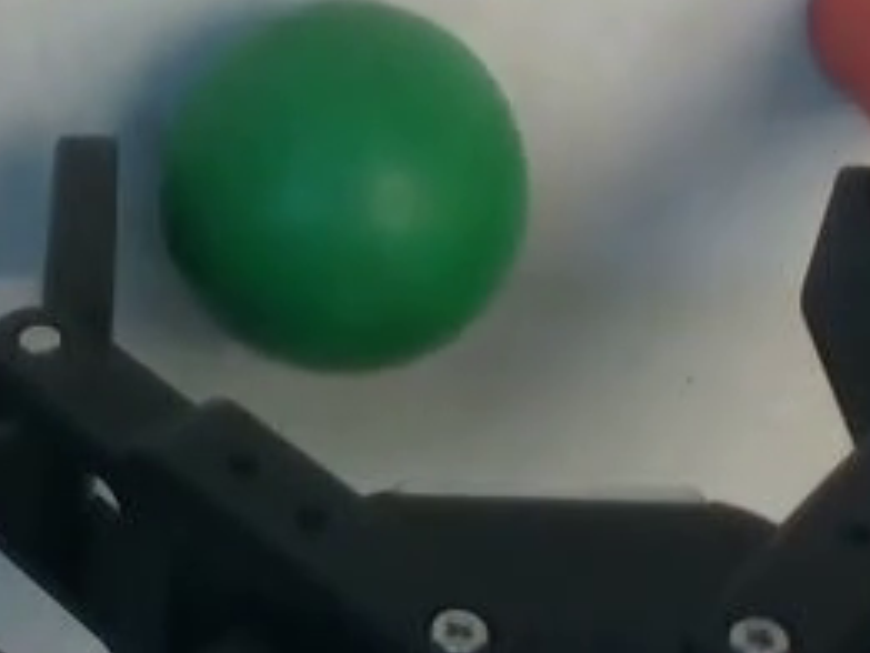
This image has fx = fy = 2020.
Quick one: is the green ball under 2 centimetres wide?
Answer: no
